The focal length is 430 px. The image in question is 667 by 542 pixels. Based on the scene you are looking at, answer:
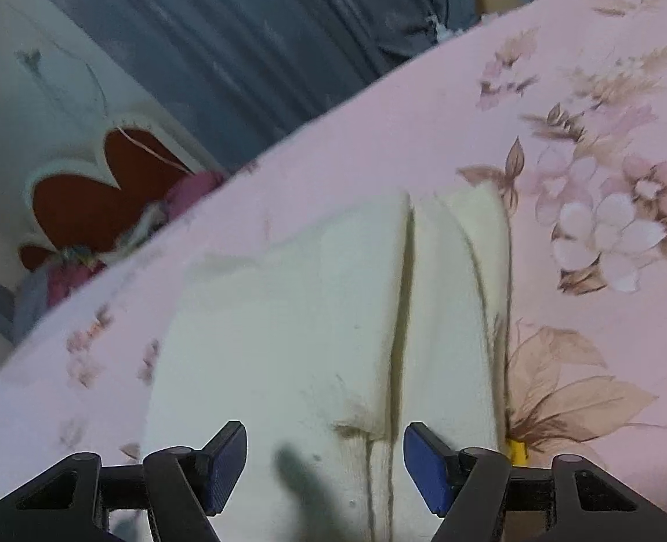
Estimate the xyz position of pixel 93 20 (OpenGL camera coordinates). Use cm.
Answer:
(-88.2, 98.2, -124.1)

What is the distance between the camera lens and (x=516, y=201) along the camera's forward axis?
23.7 cm

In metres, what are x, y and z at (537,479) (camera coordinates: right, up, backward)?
(0.043, -0.042, -0.074)

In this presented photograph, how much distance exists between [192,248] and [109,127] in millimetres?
1494

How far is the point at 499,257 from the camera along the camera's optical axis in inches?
8.40

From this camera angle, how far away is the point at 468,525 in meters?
0.061

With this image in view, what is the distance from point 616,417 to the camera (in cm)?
13.5

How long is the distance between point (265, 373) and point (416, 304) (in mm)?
70

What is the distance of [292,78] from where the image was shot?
1.426 metres

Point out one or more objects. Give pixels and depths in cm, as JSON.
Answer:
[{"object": "cream garment", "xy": [314, 332], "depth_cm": 18.0}]

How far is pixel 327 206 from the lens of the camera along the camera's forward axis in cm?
35.8

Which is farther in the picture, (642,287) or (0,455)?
(0,455)

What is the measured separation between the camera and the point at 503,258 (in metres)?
0.212

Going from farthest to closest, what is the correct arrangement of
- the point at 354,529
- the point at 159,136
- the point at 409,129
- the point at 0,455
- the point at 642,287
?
the point at 159,136 → the point at 0,455 → the point at 409,129 → the point at 642,287 → the point at 354,529

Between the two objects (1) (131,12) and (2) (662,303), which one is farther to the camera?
(1) (131,12)

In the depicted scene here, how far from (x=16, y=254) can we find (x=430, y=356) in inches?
107.61

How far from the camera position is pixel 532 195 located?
0.762 ft

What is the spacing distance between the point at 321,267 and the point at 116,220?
2010mm
